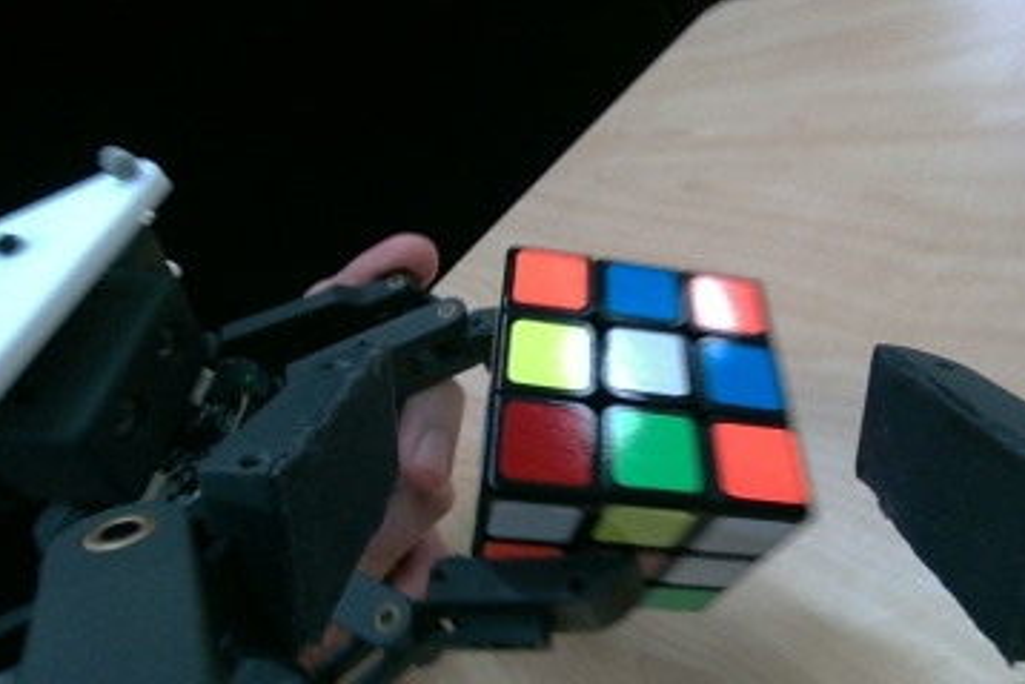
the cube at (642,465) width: 58 mm
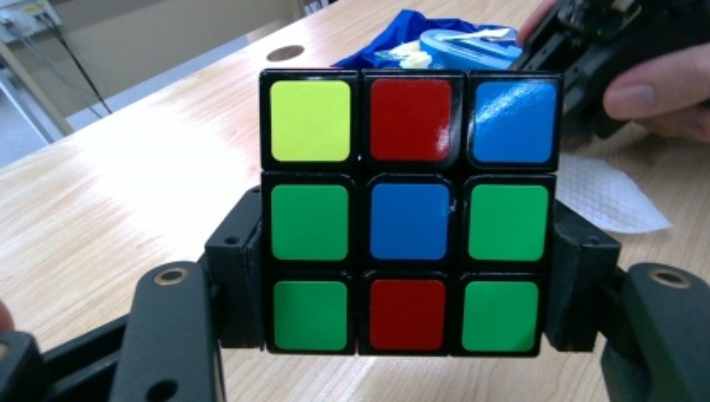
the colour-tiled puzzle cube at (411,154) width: 63 mm
